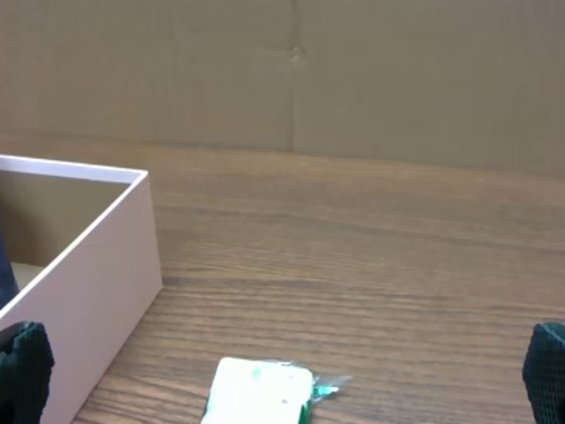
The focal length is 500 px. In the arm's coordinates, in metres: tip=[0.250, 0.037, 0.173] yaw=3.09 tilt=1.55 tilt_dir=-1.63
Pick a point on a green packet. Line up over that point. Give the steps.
Green packet: at (266, 392)
Spot straight below the gripper: below the image
Error right in the image ~ -0.007 m
Error up in the image ~ 0.129 m
Image right, in the arm's axes = (cos(yaw), sin(yaw)) = (cos(3.09), sin(3.09)) = (-0.999, 0.052)
Image up, in the arm's axes = (-sin(yaw), cos(yaw)) = (-0.052, -0.999)
Move = error right * image right + error up * image up = -0.007 * (-0.999, 0.052) + 0.129 * (-0.052, -0.999) = (0.000, -0.129) m
Target = tip + move = (0.250, 0.037) + (0.000, -0.129) = (0.250, -0.092) m
Distance to move = sqrt(0.000**2 + (-0.129)**2) = 0.129 m
Lined up already (within 0.02 m)? 0.129 >= 0.02, so no
